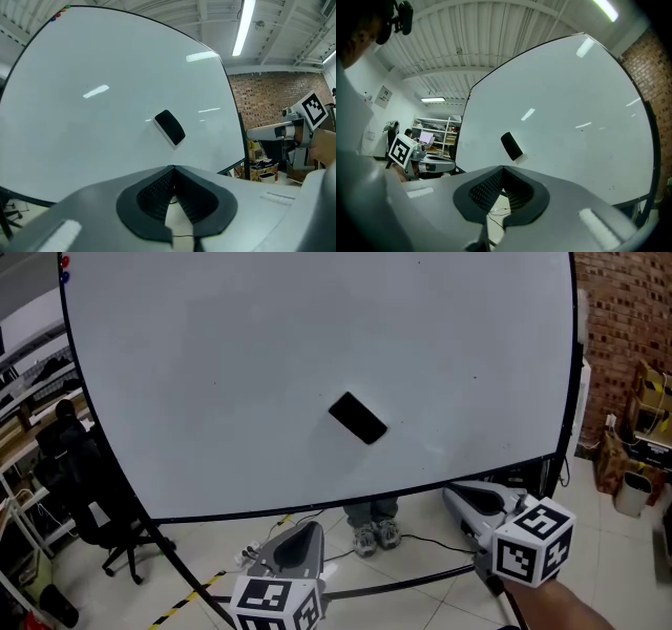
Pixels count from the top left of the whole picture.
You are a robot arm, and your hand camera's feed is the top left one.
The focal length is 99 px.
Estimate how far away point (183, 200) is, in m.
0.09
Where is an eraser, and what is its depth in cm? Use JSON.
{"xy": [170, 127], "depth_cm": 30.2}
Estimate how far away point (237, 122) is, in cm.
62.0
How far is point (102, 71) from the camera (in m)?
0.26
